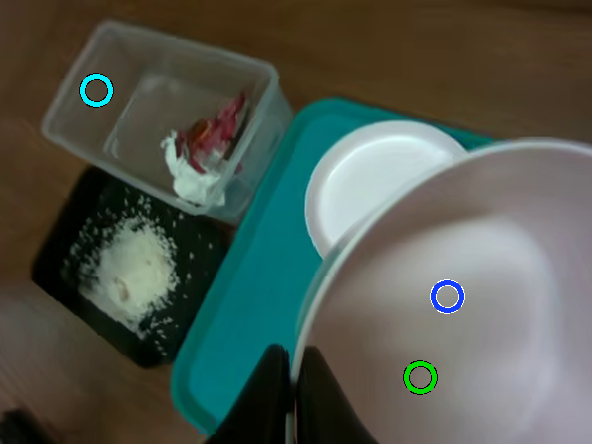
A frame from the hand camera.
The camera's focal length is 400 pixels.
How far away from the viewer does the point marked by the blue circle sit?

14.5 cm.

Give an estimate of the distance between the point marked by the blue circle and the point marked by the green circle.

3.1 cm.

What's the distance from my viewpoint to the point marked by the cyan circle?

58.9 cm.

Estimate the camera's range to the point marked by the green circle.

14.5 cm.

